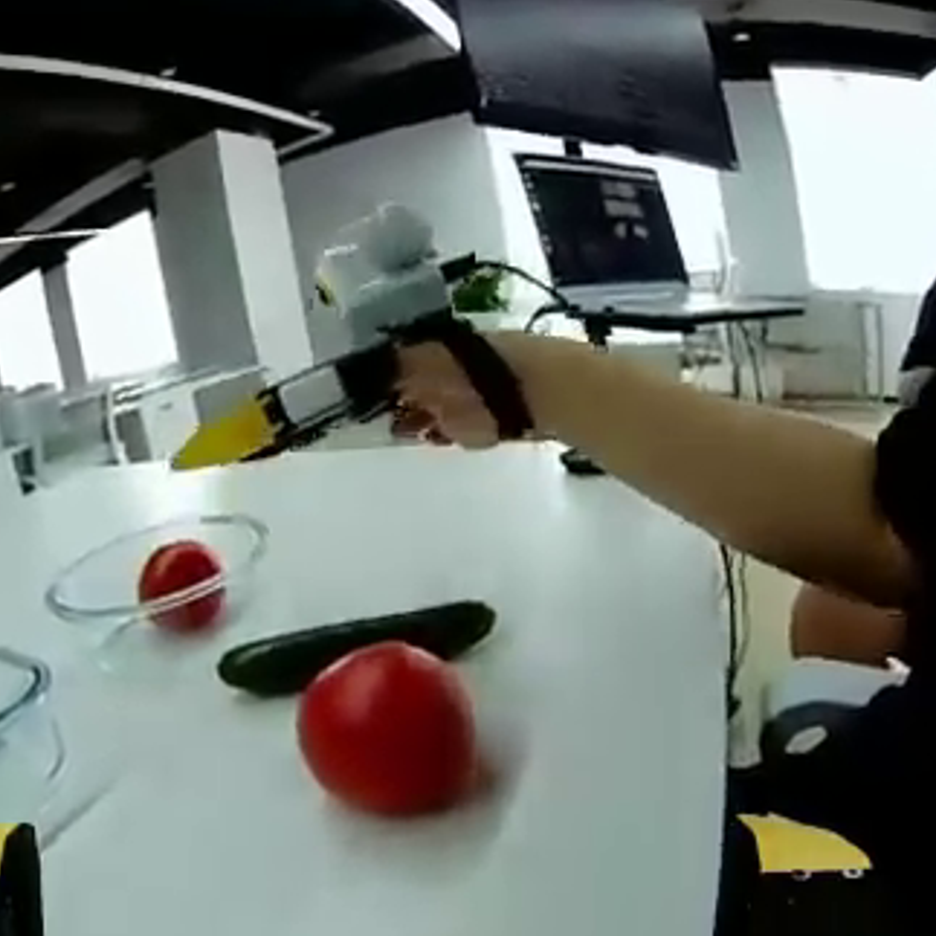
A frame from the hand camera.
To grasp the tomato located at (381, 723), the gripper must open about 2.8 inches.
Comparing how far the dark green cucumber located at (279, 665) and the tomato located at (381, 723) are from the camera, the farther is the dark green cucumber.
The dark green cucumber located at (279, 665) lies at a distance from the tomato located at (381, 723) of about 5.2 inches.
